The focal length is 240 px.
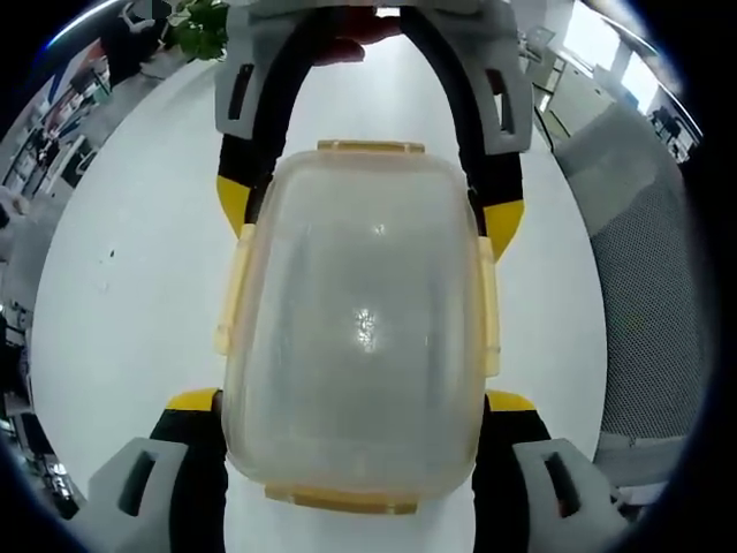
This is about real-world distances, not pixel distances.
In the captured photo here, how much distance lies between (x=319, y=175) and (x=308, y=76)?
11.67 inches

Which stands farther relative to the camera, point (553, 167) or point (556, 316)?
point (553, 167)

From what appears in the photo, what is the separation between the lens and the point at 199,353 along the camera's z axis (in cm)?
15.7

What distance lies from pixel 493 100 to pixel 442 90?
0.307 m

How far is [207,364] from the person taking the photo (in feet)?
0.506

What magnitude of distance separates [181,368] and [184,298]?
2.37 inches

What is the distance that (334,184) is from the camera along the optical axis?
0.171 m

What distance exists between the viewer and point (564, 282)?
166mm

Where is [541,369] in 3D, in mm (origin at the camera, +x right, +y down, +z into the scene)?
(144, 71, 143)

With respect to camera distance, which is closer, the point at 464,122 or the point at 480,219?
the point at 464,122

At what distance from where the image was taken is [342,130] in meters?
0.232

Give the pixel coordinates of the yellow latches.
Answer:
(234, 294)

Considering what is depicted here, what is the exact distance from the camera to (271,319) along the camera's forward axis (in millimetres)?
140

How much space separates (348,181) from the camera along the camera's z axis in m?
0.171

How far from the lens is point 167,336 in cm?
16.2

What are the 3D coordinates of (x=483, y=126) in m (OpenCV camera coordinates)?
(0.051, -0.063, 0.076)

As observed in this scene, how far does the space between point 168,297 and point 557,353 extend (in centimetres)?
34.5

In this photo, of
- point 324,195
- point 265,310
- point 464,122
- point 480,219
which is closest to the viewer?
point 464,122
